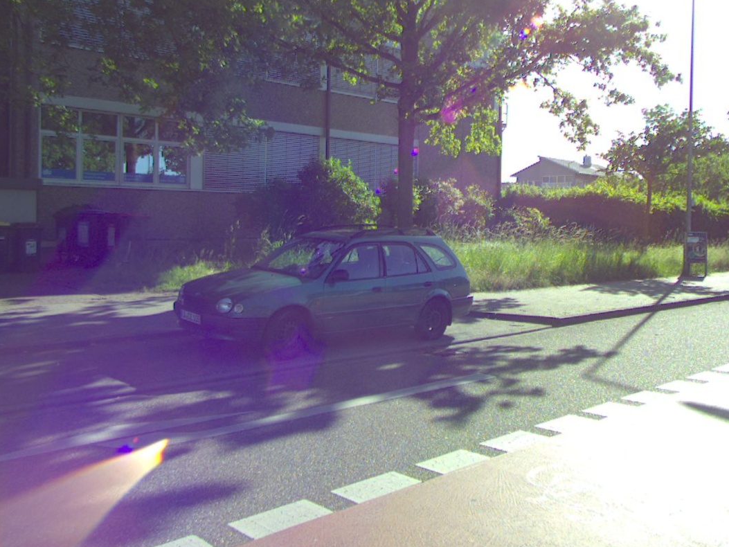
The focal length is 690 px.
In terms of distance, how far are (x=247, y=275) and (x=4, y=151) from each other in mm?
13459

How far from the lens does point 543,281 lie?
1624 centimetres

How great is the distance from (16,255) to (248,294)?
9582 millimetres

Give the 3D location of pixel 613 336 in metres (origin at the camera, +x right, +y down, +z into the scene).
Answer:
(3.50, 0.84, 9.95)

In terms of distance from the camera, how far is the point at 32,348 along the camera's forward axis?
300 inches

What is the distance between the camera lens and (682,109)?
24632 mm

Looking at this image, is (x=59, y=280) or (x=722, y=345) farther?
(x=59, y=280)

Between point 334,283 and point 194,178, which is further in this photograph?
point 194,178

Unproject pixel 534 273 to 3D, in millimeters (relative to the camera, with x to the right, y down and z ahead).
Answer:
(3953, -9, 16301)

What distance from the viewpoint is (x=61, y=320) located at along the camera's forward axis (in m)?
8.87

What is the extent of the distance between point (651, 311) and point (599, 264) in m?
5.45

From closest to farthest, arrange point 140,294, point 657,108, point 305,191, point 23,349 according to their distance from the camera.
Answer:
point 23,349, point 140,294, point 305,191, point 657,108

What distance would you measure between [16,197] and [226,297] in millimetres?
9721

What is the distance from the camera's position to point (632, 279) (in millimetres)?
17841

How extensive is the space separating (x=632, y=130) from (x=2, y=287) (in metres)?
21.0

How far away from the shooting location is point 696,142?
73.8ft

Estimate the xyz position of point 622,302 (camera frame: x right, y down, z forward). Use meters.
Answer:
(4.72, 0.51, 12.90)

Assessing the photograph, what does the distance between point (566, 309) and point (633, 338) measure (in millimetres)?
2177

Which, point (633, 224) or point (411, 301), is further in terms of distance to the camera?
point (633, 224)

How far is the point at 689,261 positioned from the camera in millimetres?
21680

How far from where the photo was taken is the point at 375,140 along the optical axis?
26.8 meters

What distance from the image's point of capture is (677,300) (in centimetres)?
1411

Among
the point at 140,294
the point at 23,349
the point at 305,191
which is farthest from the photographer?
the point at 305,191
